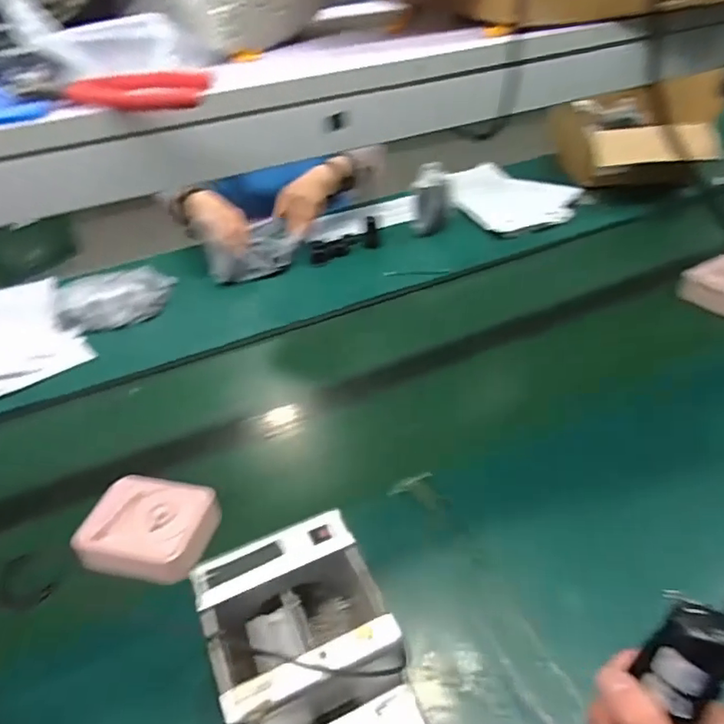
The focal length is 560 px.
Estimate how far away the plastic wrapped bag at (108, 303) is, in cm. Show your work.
Edge pixels: (54, 304), (176, 283)
True size: about 22.9 cm
Apparent size = sqrt((176 - 54)^2 + (304 - 283)^2) = 124 px
Distance from the camera = focal length * true size / apparent size = 560 * 22.9 / 124 = 103.4 cm
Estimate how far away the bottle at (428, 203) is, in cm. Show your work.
Edge pixels: (429, 162), (432, 234)
True size: about 15.2 cm
Apparent size = sqrt((432 - 429)^2 + (234 - 162)^2) = 72 px
Distance from the camera = focal length * true size / apparent size = 560 * 15.2 / 72 = 118.2 cm
